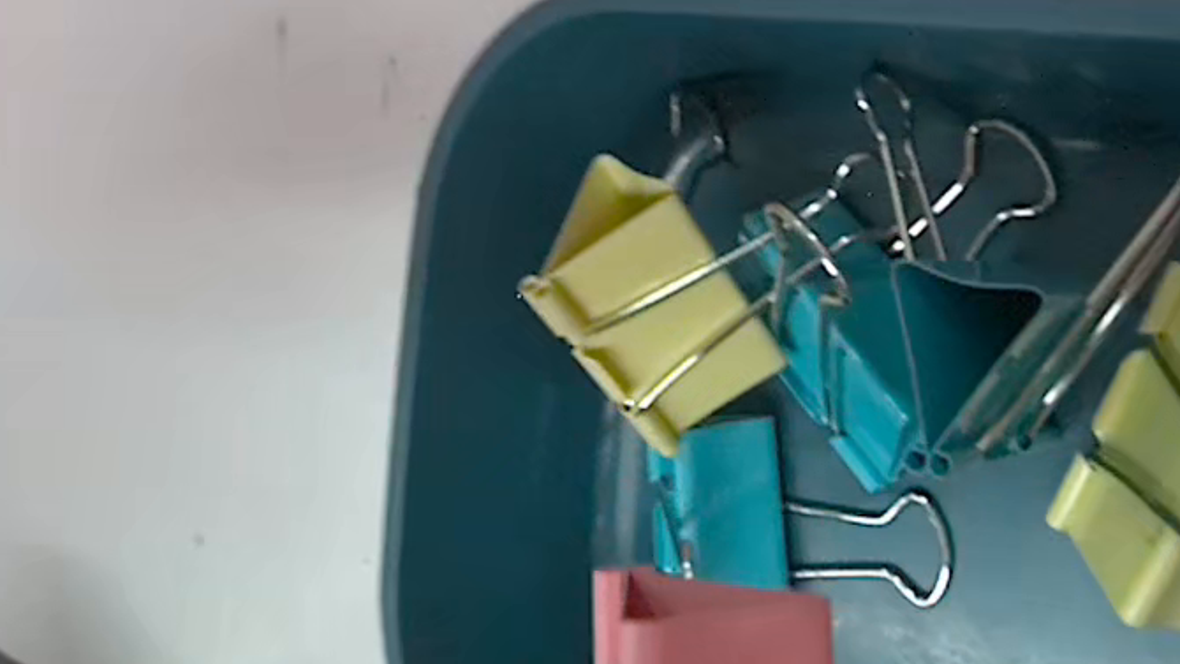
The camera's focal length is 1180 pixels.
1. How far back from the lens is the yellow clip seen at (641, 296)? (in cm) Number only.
23
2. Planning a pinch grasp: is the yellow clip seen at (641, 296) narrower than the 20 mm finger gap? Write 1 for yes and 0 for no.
0
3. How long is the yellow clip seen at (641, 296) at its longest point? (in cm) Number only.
5
